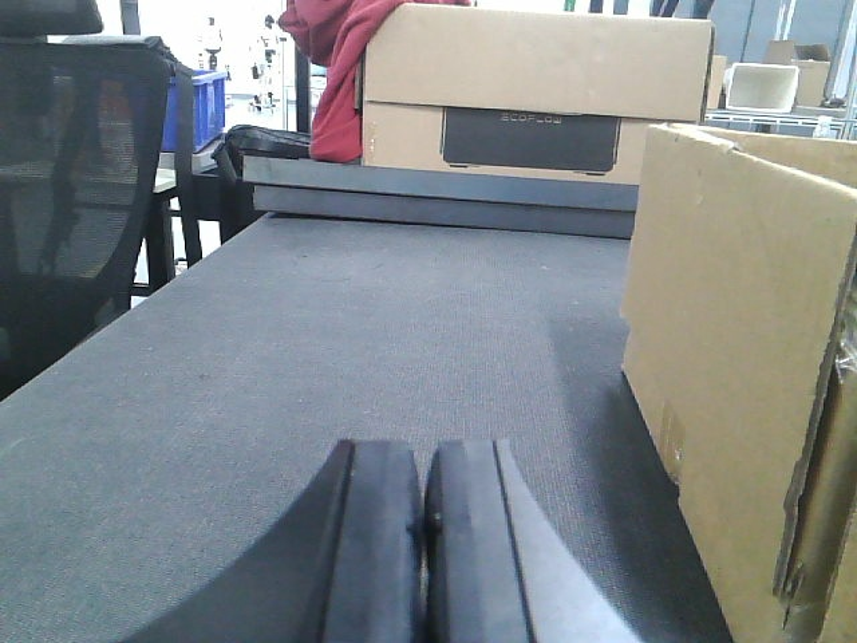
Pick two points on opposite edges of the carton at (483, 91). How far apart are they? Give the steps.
True size ≈ 48.2 cm
Opposite edges: (363, 85), (704, 104)
Size in pixels = √((704 - 363)² + (104 - 85)²) = 342 px
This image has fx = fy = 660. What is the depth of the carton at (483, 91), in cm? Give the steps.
Depth = focal length × true size / size in pixels = 660 × 48.2 / 342 = 93.0 cm
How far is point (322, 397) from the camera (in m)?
0.476
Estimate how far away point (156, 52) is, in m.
0.981
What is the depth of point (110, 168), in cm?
101.6
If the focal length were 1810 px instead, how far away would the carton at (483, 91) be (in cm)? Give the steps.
Depth = focal length × true size / size in pixels = 1810 × 48.2 / 342 = 255.1 cm
